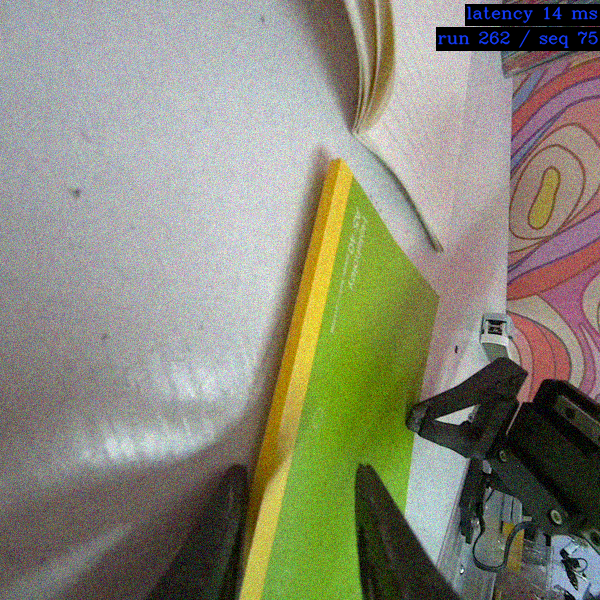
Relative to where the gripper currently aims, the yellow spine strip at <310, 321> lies 4 millimeters to the right and 32 millimeters up.
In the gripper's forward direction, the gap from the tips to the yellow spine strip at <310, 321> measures 32 millimeters.
